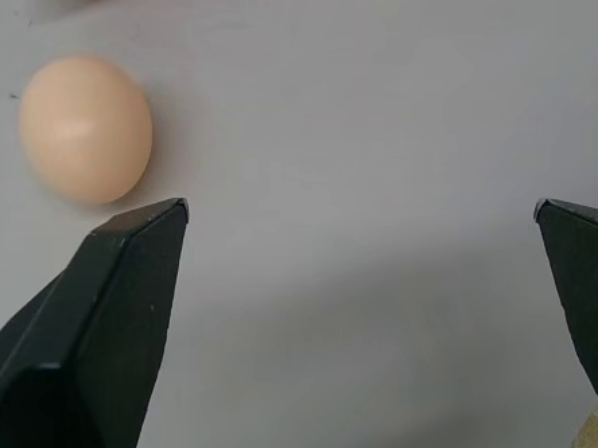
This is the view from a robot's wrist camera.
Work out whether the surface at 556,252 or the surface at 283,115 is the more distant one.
the surface at 283,115
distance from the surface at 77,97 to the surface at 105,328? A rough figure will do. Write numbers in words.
eleven centimetres
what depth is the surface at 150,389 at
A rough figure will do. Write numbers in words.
eight centimetres
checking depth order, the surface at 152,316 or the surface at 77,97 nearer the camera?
the surface at 152,316
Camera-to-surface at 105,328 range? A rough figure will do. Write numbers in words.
seven centimetres
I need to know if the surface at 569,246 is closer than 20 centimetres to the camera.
yes
